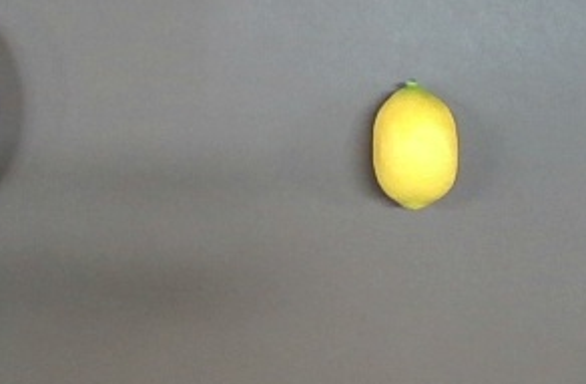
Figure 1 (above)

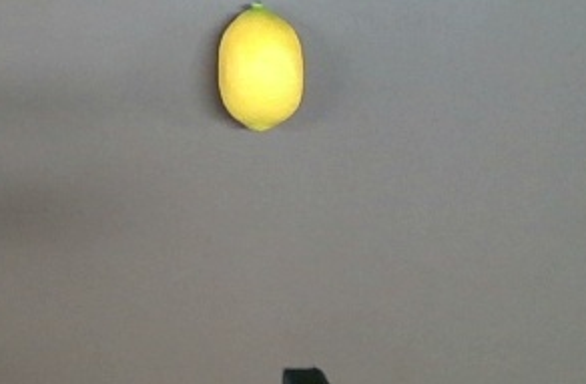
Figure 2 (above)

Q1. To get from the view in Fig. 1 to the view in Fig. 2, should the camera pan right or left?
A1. right

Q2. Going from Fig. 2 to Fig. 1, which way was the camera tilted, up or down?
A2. up

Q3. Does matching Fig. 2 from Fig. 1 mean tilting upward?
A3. no

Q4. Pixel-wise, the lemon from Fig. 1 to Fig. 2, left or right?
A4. left

